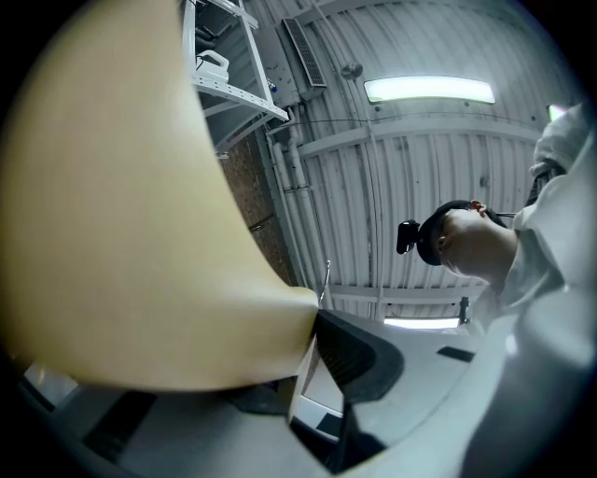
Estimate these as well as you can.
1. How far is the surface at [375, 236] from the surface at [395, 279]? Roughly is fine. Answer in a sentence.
My estimate is 0.7 m.
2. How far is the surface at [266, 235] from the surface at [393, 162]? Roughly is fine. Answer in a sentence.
I get 1.5 m.
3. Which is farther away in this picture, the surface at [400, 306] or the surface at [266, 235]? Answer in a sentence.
That's the surface at [400, 306].
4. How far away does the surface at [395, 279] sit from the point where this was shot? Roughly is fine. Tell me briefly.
Estimated at 1.6 m.
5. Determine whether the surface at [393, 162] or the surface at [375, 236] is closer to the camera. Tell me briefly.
The surface at [393, 162], it seems.
